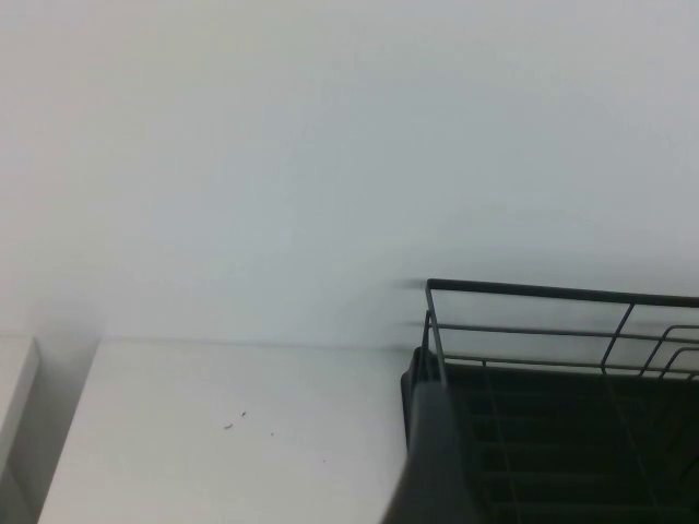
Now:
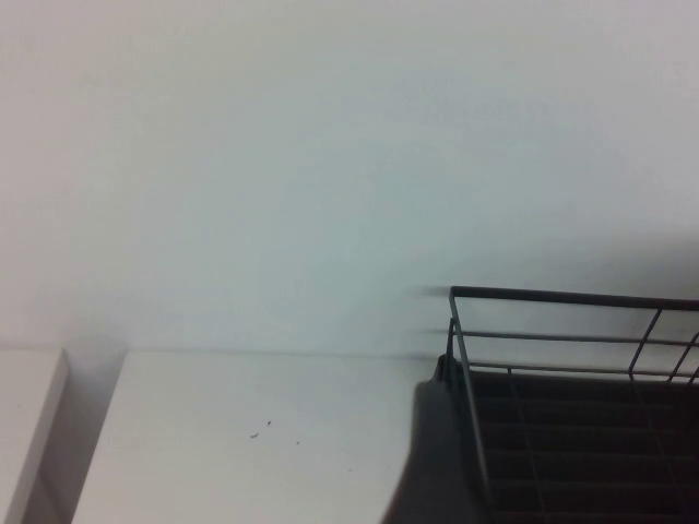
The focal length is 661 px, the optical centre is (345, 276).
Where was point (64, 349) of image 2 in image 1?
[36, 338]
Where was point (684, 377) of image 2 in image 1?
[655, 371]
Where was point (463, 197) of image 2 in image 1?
[441, 189]
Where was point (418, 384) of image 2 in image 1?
[396, 377]
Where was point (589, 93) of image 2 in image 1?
[566, 87]
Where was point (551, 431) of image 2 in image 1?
[524, 424]
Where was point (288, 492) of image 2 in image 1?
[262, 483]
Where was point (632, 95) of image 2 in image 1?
[609, 90]
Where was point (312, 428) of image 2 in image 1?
[287, 419]
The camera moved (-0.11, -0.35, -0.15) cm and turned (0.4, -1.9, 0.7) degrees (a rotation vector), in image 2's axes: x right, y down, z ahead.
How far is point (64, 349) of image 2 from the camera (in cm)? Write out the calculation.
In image 1: (36, 338)
Lens distortion: small
Without the rotation = (36, 338) rotated by (-0.4, 1.9, -0.7) degrees = (63, 345)
Disparity in y = 345 - 349 = -4 px, too small to triangulate
Estimated depth ~ 67.8 cm
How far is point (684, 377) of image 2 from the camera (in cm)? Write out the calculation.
In image 1: (655, 371)
Lens distortion: small
Without the rotation = (655, 371) rotated by (-0.4, 1.9, -0.7) degrees = (684, 373)
Disparity in y = 373 - 377 = -4 px, too small to triangulate
Estimated depth ~ 69.7 cm
